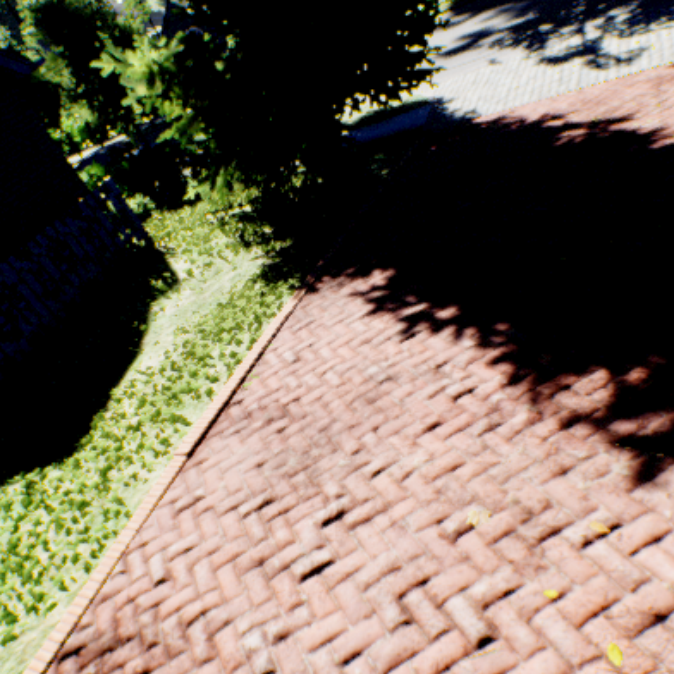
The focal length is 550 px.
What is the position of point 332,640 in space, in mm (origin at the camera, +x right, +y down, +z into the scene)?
(-37, 1860, 3340)

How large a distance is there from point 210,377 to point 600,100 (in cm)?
846

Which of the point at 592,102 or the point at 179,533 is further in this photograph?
the point at 592,102

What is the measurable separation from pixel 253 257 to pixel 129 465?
4901 mm

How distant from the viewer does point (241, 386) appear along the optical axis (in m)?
6.19

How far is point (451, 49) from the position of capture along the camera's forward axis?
17495 millimetres

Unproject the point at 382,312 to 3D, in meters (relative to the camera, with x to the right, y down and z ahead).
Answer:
(0.50, -0.28, 6.39)

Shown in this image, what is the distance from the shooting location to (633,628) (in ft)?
9.28

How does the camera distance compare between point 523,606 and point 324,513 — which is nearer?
point 523,606

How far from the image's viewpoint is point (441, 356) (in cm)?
528

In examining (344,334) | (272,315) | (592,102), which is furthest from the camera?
(592,102)

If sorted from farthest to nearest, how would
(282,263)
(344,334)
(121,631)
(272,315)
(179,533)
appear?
1. (282,263)
2. (272,315)
3. (344,334)
4. (179,533)
5. (121,631)

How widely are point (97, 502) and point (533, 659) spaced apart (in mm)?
4318

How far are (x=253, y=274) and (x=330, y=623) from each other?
6498 mm

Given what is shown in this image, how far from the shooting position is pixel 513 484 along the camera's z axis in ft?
12.5

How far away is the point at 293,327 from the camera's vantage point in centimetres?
690

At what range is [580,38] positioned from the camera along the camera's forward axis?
13.3m

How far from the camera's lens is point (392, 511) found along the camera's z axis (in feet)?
13.0

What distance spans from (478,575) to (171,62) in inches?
348

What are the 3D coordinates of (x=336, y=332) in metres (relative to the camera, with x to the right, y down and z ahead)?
(-0.03, -0.04, 6.39)

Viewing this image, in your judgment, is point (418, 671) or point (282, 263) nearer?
point (418, 671)

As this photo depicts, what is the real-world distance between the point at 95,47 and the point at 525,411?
64.2ft

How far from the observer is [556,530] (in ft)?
11.2
